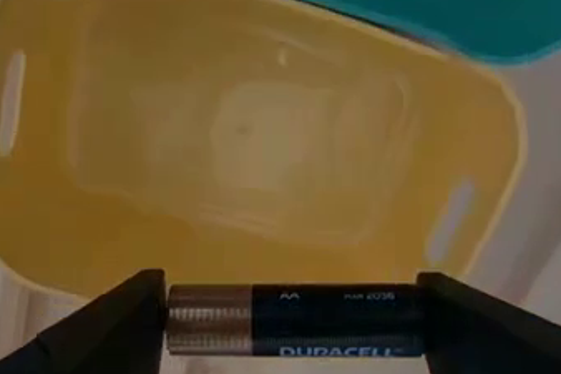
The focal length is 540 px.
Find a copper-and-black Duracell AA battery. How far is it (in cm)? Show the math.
Position in the image: (263, 319)
Endpoints: (166, 320), (420, 320)
Apparent size = 420 - 166 = 254 px
True size ≈ 4.7 cm
Depth = focal length × true size / apparent size = 540 × 4.7 / 254 = 10.0 cm
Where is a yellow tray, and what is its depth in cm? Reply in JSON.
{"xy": [226, 138], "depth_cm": 20.8}
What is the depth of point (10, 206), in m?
0.168
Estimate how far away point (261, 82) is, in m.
0.199
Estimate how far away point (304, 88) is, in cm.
20.1
